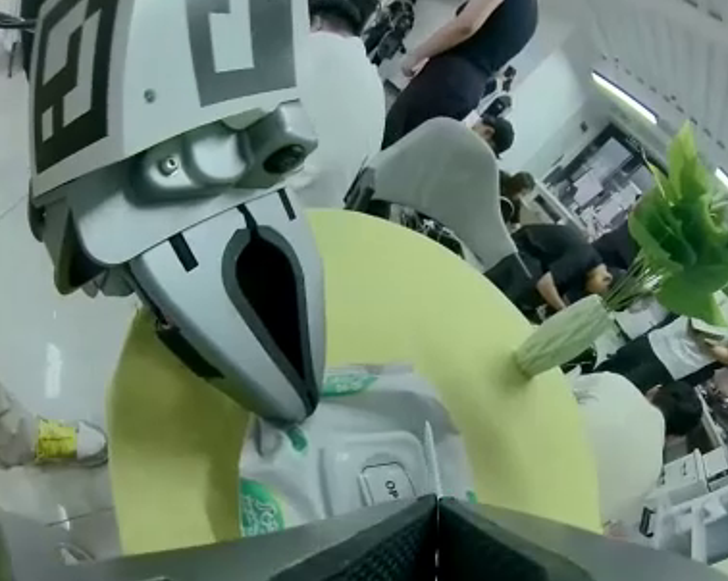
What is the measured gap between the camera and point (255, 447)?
134 millimetres

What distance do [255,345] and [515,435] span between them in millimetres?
261

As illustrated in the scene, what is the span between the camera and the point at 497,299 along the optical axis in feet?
1.39

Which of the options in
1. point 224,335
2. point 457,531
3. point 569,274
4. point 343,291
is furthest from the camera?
point 569,274

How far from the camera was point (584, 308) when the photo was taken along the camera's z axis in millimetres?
259

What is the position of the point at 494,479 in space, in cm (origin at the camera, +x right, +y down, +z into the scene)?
(10.6, 16.3, 19.6)

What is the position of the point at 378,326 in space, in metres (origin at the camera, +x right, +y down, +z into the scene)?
(0.013, 0.033, 0.270)

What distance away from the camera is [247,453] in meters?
0.13

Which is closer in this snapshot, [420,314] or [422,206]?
[420,314]

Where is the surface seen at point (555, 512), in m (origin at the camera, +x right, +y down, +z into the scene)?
(0.182, 0.219, 0.188)

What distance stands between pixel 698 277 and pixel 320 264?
0.30 meters

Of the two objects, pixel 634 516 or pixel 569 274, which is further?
pixel 569 274

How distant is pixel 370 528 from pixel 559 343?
30.2 cm

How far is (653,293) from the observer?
8.19 inches

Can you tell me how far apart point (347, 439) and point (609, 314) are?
29.8cm

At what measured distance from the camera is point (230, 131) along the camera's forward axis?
113 millimetres

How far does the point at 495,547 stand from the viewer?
52 millimetres

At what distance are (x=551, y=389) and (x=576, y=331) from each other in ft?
0.39

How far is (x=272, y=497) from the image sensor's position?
0.374 feet

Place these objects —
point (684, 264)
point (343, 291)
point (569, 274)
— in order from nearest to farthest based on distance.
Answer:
point (684, 264) → point (343, 291) → point (569, 274)

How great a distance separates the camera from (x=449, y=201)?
88.4 centimetres

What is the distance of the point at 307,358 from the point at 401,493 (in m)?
0.09

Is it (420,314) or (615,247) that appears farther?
(615,247)
